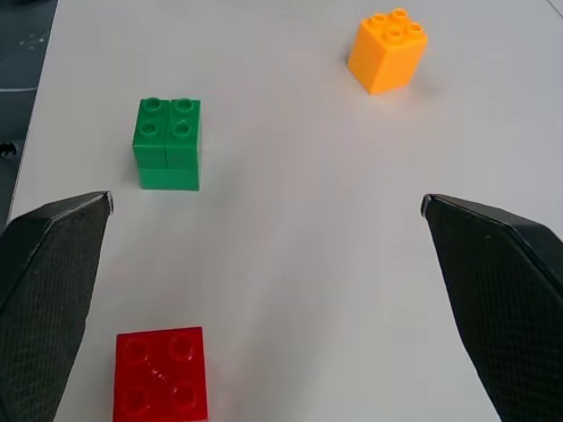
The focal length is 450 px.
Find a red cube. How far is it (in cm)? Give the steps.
Pixel: (159, 363)
Endpoints: (114, 387), (204, 381)
Apparent size = sqrt((204 - 114)**2 + (387 - 381)**2) = 90 px
Real size ~ 2.9 cm
Distance = focal length * real size / apparent size = 450 * 2.9 / 90 = 14.5 cm
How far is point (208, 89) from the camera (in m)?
0.28
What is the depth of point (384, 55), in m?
0.26
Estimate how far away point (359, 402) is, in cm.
17.8
